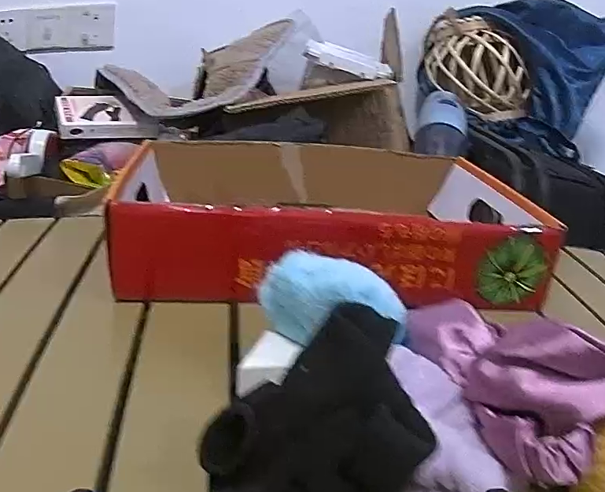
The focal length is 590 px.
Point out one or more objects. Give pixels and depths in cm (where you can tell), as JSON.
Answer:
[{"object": "black sock", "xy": [319, 445], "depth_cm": 18.9}, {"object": "open red cardboard box", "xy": [335, 246]}]

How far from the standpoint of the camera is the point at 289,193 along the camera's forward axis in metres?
0.608

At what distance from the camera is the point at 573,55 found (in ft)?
3.058

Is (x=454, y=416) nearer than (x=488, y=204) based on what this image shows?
Yes

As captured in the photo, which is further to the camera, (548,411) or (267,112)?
(267,112)

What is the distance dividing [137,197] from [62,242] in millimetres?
94

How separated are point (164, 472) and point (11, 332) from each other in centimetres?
16.9

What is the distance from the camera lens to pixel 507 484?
0.690 ft

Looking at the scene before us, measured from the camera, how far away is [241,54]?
0.794 meters

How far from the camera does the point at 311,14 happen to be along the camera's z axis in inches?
41.74

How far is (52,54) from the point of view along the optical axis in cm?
101.6

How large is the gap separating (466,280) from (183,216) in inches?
8.00

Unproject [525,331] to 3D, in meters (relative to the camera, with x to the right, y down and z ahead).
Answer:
(0.091, 0.032, 0.226)

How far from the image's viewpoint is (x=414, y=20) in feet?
3.545

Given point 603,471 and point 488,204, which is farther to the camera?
point 488,204

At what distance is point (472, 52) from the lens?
960 mm

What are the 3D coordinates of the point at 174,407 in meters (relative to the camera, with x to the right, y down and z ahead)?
(-0.065, 0.081, 0.285)
